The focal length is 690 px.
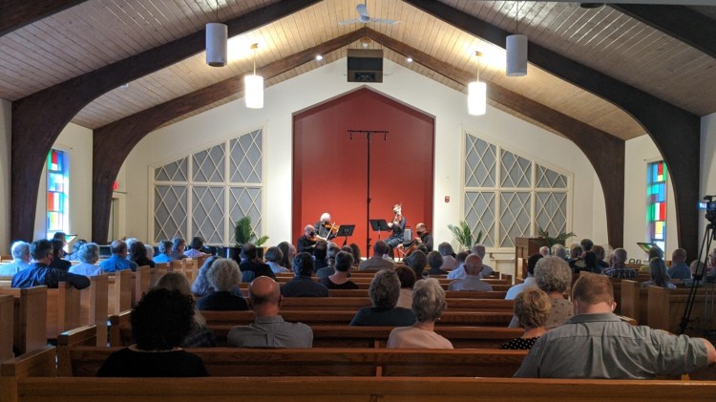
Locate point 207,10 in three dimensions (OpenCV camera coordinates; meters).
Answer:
(-1.98, -2.51, 9.16)

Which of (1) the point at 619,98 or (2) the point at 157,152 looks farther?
(2) the point at 157,152

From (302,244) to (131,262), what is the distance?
15.8 feet

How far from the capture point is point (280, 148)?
14086 mm

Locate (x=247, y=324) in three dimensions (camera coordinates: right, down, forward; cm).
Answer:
(-58, 65, 368)

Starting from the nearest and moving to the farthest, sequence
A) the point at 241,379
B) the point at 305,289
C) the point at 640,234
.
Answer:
the point at 241,379, the point at 305,289, the point at 640,234

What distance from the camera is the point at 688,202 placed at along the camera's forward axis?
9.52 meters

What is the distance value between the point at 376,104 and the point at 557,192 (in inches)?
164

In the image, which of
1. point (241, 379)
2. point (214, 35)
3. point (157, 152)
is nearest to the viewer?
point (241, 379)

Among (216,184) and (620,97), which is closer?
(620,97)

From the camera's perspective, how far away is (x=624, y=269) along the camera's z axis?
22.4 ft

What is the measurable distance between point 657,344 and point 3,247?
893 cm

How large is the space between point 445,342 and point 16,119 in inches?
325

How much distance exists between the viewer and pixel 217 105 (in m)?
13.9

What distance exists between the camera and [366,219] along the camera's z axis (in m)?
14.8

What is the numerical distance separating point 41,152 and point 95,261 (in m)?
3.67

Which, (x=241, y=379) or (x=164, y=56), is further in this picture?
(x=164, y=56)

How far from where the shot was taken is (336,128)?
586 inches

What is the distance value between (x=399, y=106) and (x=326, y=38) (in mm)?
2741

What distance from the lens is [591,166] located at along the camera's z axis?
14.1 meters

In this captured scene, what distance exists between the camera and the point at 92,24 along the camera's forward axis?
8.02 meters

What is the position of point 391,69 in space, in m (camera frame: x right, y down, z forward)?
(0.70, -2.71, 14.28)

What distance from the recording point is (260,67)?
1259cm
